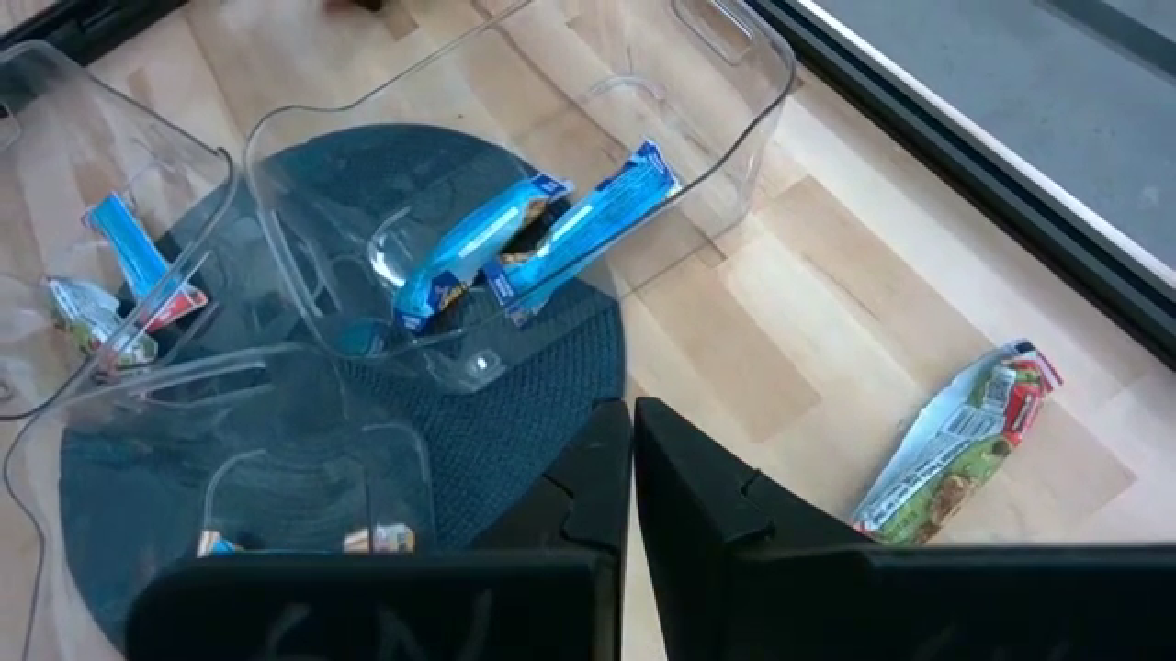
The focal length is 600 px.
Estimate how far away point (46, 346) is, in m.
0.43
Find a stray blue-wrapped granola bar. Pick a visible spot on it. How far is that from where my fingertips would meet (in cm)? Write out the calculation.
Where the fingertips would meet: pixel (641, 430), depth ≈ 10.9 cm
Stray blue-wrapped granola bar: pixel (524, 276), depth ≈ 34.5 cm
Forward = object depth − fingertip depth = 34.5 − 10.9 = 23.6 cm
Right of the fingertips ≈ -4.4 cm
Down from the fingertips ≈ -4.8 cm
Straight-line distance = √(forward² + right² + down²) = √(23.6² + (-4.4)² + (-4.8)²) = 24.5 cm
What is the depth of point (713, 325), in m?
0.34
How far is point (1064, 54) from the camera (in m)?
1.28
